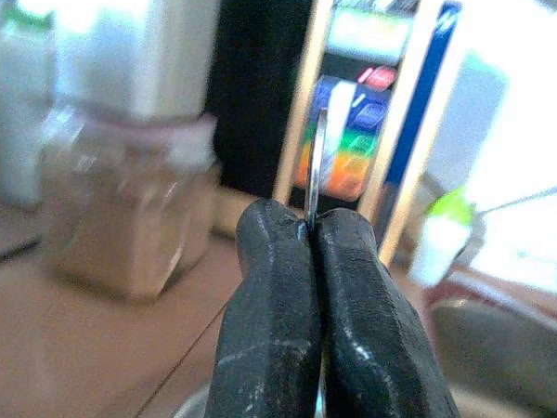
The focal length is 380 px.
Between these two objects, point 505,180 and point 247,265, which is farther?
point 505,180

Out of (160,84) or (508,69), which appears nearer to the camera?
(160,84)

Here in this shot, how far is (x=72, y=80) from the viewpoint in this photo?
0.25 metres

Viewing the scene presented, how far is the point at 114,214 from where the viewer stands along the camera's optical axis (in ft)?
0.89

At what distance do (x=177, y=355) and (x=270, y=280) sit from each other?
22.8 cm

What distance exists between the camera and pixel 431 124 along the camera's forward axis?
33.1 centimetres

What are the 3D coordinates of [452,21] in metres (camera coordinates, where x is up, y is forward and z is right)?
(0.152, 0.302, 0.141)

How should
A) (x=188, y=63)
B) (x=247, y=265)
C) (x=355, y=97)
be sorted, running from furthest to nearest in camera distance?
(x=355, y=97) → (x=188, y=63) → (x=247, y=265)

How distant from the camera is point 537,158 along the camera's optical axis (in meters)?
0.46

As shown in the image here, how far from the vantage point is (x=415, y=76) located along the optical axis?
12.65 inches

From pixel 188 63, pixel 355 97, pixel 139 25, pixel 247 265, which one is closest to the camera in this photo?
pixel 247 265

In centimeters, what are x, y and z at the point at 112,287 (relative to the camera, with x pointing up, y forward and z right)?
(-6.1, 29.1, -12.9)

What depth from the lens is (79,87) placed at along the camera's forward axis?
0.25 metres

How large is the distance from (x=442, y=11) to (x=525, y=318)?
34.8 cm

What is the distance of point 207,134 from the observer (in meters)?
0.31

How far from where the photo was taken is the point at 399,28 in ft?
1.02

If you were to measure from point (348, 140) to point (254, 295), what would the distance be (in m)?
0.30

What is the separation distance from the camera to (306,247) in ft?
0.26

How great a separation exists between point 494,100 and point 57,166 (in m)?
0.48

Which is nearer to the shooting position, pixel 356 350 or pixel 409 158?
pixel 356 350

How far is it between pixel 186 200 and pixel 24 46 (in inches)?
8.56

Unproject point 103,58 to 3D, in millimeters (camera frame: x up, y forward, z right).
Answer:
(96, 240, -112)
